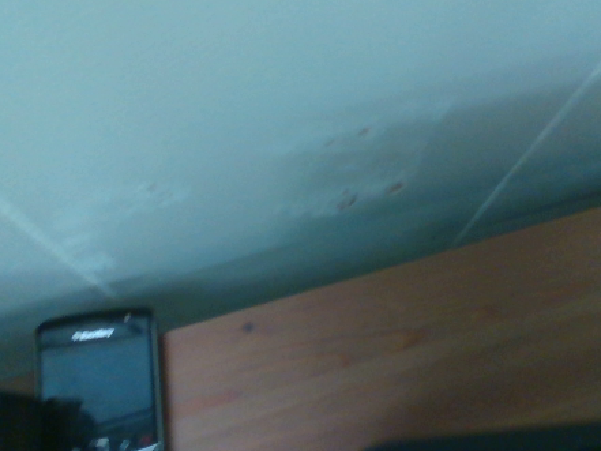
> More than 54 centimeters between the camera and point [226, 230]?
No
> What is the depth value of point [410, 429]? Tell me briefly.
The depth is 40.3 centimeters.
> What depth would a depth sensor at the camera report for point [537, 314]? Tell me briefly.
Maybe 41.7 centimeters.
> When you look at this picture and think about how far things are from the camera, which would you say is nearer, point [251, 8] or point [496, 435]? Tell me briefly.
Point [251, 8], it seems.
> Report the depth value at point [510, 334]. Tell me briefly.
It's about 41.4 centimeters away.
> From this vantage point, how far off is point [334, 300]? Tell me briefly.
Estimated at 41.6 centimeters.
